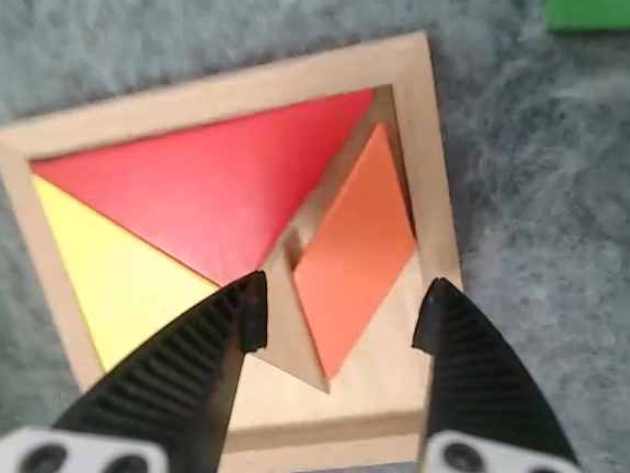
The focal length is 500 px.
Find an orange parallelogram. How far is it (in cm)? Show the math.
Position in the image: (356, 252)
Opposite edges: (318, 229), (398, 276)
Size in the image = √((398 − 318)² + (276 − 229)²) = 93 px
Actual size ≈ 2.6 cm
Distance from the camera = focal length × actual size / size in the image = 500 × 2.6 / 93 = 14.0 cm
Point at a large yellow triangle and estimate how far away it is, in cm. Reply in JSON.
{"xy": [113, 275], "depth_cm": 14.6}
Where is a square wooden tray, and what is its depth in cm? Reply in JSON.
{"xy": [212, 92], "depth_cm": 12.9}
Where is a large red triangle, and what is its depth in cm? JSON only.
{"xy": [223, 202], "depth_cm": 13.6}
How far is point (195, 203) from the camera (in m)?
0.14
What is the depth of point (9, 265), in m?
0.16
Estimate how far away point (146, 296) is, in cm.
14.7
